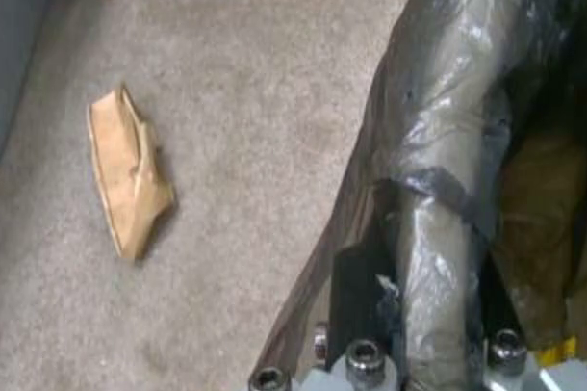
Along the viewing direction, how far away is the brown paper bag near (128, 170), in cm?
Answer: 59.1
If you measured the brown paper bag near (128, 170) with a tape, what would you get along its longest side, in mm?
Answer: 186
